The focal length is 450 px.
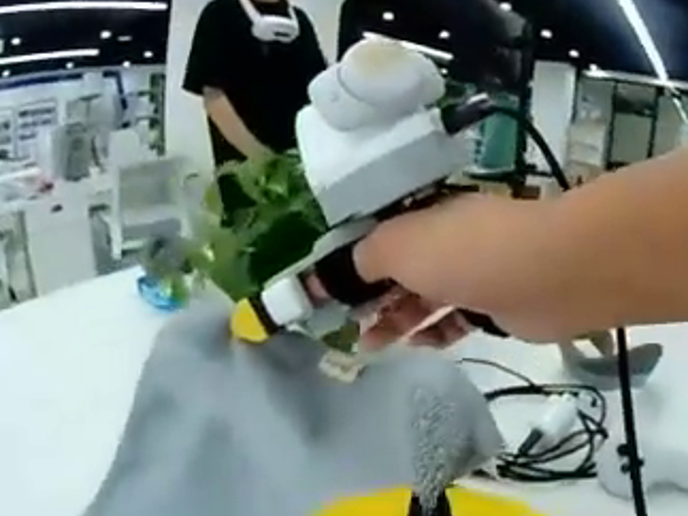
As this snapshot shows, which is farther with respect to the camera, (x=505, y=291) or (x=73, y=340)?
(x=73, y=340)

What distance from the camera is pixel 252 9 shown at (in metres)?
1.325

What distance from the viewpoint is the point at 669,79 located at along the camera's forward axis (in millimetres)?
4386

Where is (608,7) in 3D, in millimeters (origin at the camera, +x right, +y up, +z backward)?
(2577, 2726, -3618)

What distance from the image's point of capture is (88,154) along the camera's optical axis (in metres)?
2.926

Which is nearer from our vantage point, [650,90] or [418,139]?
[418,139]

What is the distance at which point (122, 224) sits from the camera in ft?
7.830

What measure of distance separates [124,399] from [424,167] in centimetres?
52.0

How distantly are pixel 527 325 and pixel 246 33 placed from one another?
1.459m

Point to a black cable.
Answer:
[522,470]

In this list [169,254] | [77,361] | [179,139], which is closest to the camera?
[77,361]

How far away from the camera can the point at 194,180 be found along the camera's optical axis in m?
2.698

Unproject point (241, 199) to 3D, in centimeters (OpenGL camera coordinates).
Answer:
(-13.7, 7.7, -58.7)

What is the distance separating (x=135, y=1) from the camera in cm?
439.9

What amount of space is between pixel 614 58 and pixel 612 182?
20.779 ft

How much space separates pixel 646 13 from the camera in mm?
3462

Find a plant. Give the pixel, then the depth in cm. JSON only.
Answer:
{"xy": [260, 222], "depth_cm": 51.5}

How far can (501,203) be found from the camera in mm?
157

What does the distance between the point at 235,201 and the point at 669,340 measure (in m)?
0.745
